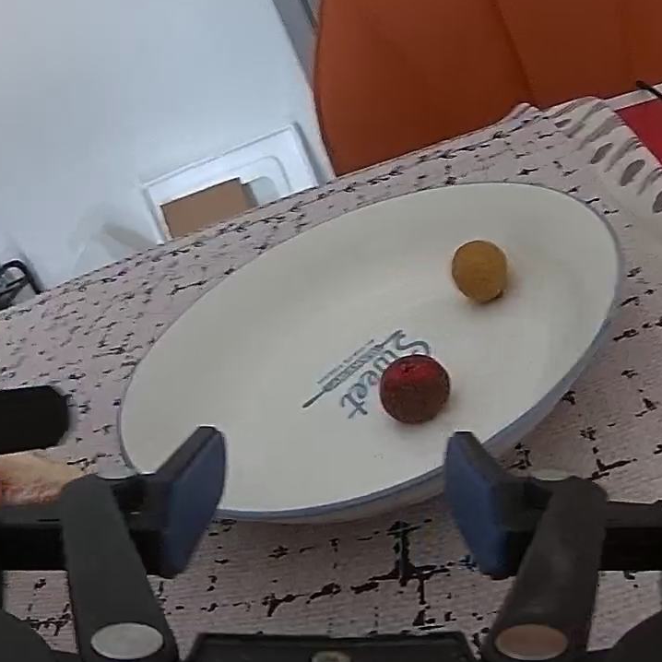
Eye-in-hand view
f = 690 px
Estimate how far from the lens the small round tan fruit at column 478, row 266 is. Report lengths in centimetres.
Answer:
The small round tan fruit at column 478, row 266 sits about 28.6 centimetres away.
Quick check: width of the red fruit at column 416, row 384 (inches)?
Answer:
Maybe 1.0 inches.
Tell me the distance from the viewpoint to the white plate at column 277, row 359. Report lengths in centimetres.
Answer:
It's about 32.0 centimetres away.
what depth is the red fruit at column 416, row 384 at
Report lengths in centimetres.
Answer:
24.0 centimetres from the camera.
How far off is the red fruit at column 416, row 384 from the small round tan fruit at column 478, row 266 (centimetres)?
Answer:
Looks like 7.0 centimetres.
